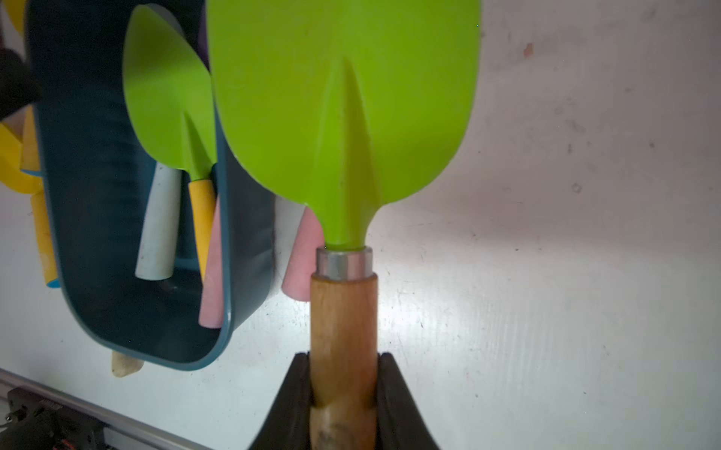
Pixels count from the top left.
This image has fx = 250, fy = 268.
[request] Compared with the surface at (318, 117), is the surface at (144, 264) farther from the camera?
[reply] Yes.
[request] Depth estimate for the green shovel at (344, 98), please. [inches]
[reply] 3.2
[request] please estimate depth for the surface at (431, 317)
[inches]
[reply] 7.1
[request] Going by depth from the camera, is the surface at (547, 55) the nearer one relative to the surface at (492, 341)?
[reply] Yes.
